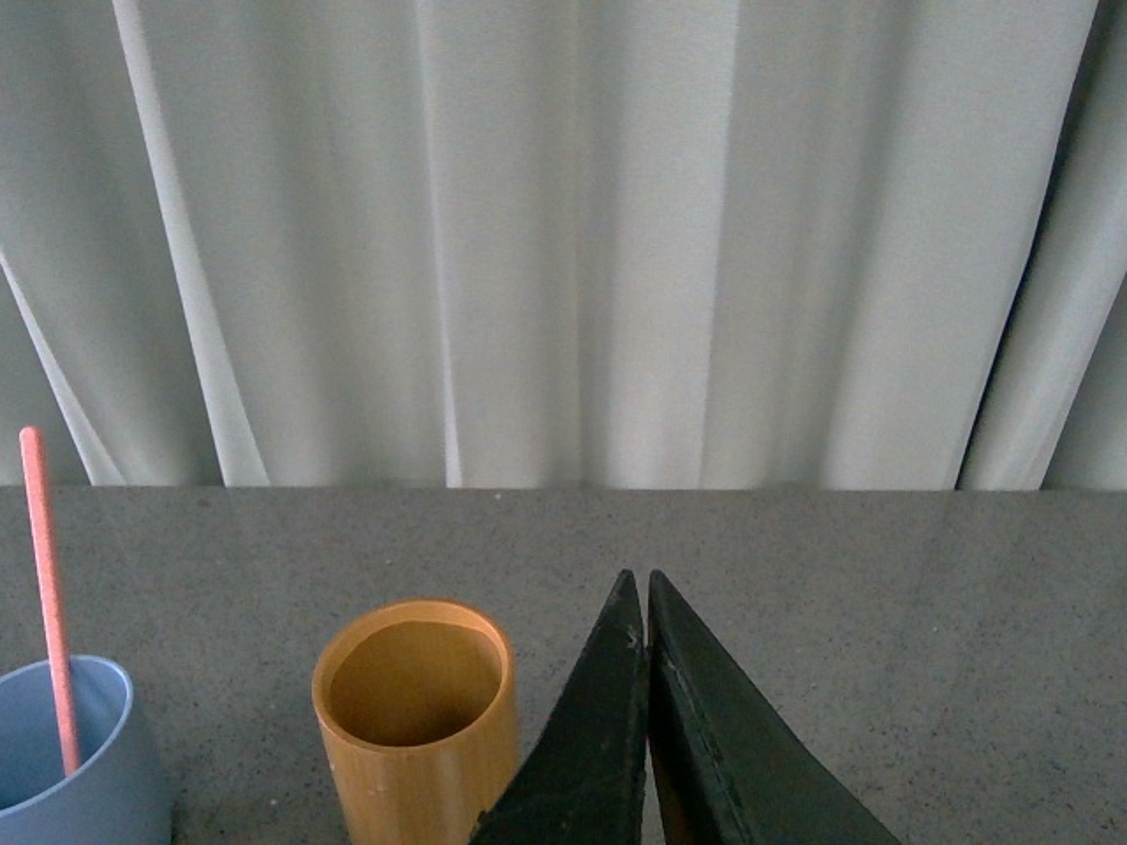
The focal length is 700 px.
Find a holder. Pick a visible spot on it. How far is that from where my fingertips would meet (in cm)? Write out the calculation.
Where the fingertips would meet: pixel (618, 588), depth: about 10.0 cm
Holder: pixel (416, 720), depth: about 34.0 cm
Ahead = object depth - fingertip depth = 34.0 - 10.0 = 24.0 cm
Right of the fingertips: about -7.9 cm
Down from the fingertips: about 11.9 cm
Straight-line distance = sqrt(ahead^2 + right^2 + down^2) = sqrt(24.0^2 + (-7.9)^2 + 11.9^2) = 27.9 cm
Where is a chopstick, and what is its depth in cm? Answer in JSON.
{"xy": [50, 597], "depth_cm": 31.3}
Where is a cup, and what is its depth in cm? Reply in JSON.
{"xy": [110, 791], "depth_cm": 28.9}
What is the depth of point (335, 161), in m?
0.52
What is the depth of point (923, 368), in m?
0.57
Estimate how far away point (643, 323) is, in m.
0.55
